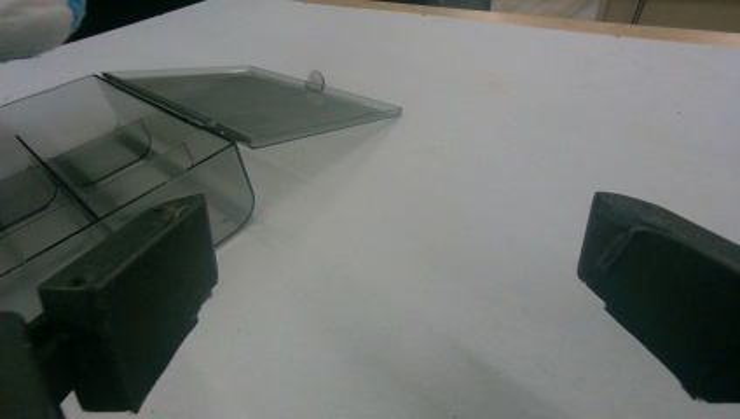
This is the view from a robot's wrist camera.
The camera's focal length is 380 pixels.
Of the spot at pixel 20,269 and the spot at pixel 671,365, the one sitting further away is the spot at pixel 20,269.
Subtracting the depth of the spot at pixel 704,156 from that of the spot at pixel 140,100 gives three centimetres.
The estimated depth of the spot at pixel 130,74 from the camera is thirty-nine centimetres.
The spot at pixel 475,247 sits seventeen centimetres from the camera.
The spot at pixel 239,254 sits eighteen centimetres from the camera.
